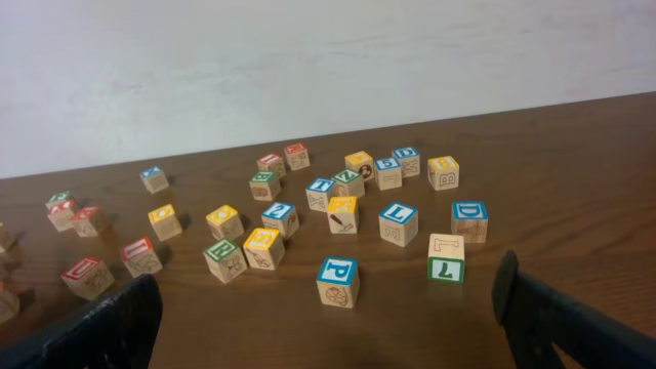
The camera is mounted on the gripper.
<question>If the robot must leave behind whichever item appears nearer the top of the photo, which of the yellow-topped cube located at (342, 208) or the green block located at (445, 268) does it take?
[A] the green block [B] the yellow-topped cube</question>
<answer>[A] the green block</answer>
<question>In top-left-origin pixel coordinates, is the y of the green block located at (445, 268) minus the y of the yellow-topped cube located at (342, 208) positive or negative?
[A] positive [B] negative</question>
<answer>[A] positive</answer>
<question>Which is horizontally closer to the image's left edge, the green block located at (445, 268) or the green-faced cube located at (223, 255)?
[A] the green-faced cube [B] the green block</question>
<answer>[A] the green-faced cube</answer>
